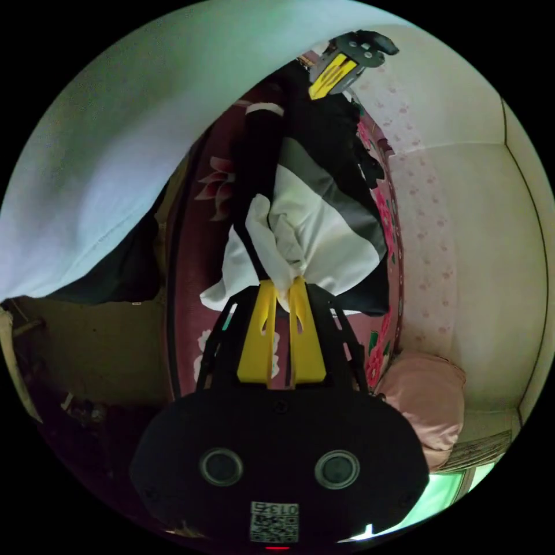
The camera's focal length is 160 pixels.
camera depth of point column 347, row 400 = 4 centimeters
camera-to-point column 307, row 360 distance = 7 centimeters
point column 232, row 347 z-depth = 7 centimeters
point column 267, row 395 camera depth = 5 centimeters
point column 347, row 400 to point column 207, row 410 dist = 5 centimeters
point column 315, row 398 distance from lens = 5 centimeters
point column 255, row 340 distance from viewpoint = 7 centimeters
